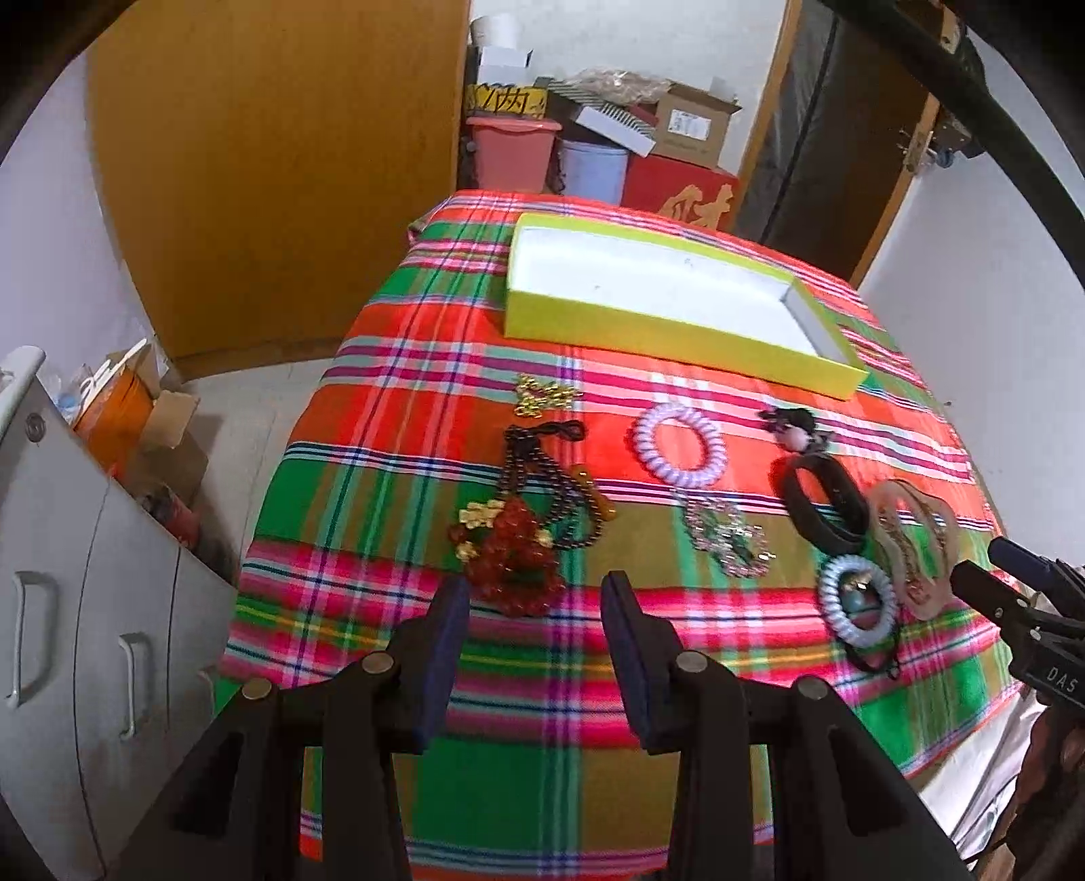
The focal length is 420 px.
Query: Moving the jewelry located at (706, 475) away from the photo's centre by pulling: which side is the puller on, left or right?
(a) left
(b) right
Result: (b)
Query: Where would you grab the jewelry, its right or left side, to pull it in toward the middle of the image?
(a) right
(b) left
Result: (b)
